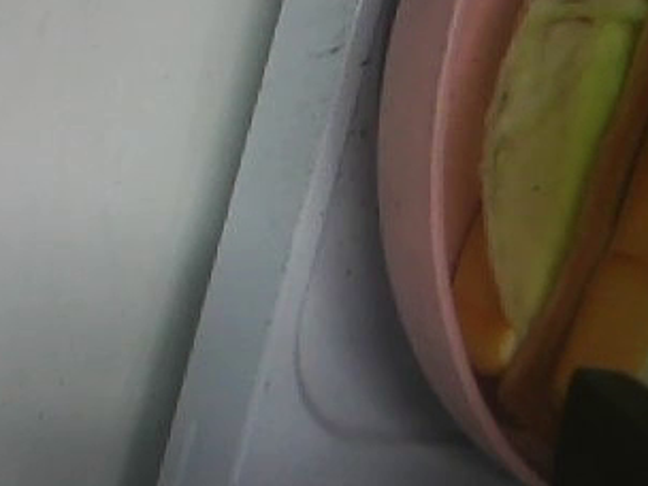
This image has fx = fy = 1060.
[request] What distance separates the point at (x=365, y=482) from the camera?
[reply] 11.0 inches
[request] Determine the distance from the point at (x=7, y=261) to the point at (x=131, y=86).
[reply] 2.1 inches
[request] Give me the range from the camera to the point at (x=131, y=86).
[reply] 10.5 inches
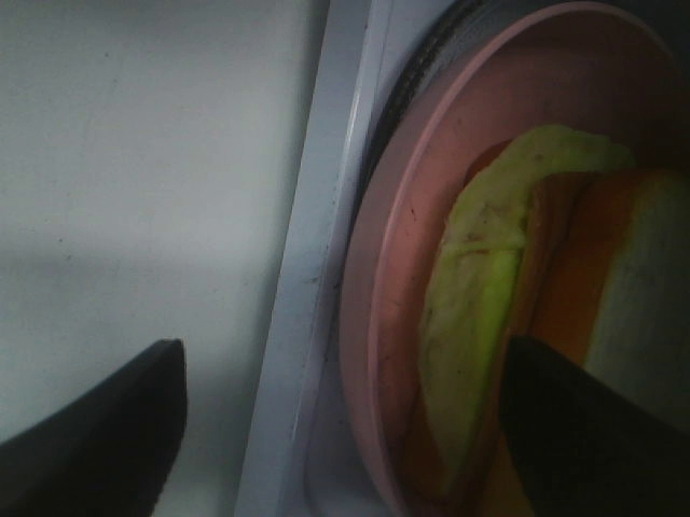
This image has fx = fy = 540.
[request] What distance separates the pink plate near (x=399, y=270) from the camera?
[reply] 7.2 inches
[request] Determine the distance from the point at (x=237, y=304) to the point at (x=509, y=71).
[reply] 5.5 inches
[request] Give me the range from the camera to the sandwich near (x=485, y=312).
[reply] 7.5 inches
